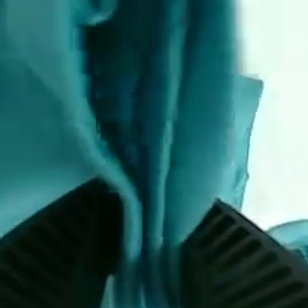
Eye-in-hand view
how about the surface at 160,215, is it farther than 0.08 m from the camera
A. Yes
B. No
A
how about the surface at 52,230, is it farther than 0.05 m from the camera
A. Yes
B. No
A
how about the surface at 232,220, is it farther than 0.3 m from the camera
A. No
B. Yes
A
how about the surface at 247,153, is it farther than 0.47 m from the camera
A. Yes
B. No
B
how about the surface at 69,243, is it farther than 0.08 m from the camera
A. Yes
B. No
A
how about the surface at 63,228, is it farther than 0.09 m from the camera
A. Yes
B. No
A
